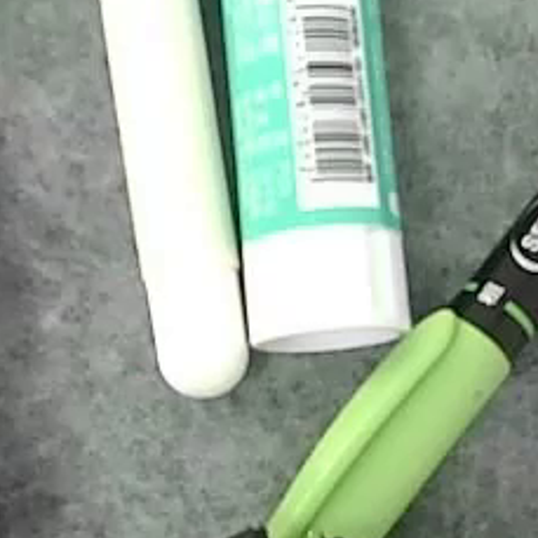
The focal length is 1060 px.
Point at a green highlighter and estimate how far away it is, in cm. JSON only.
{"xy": [419, 400], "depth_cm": 13.0}
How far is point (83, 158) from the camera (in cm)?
13.7
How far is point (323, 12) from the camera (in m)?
0.128
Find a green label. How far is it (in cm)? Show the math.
Location: (311, 106)
Opposite edges: (227, 41), (379, 29)
Size in pixels = sqrt((379 - 227)**2 + (41 - 29)**2) = 152 px
Real size ~ 1.9 cm
Distance = focal length * real size / size in pixels = 1060 * 1.9 / 152 = 13.2 cm
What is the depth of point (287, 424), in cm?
13.9
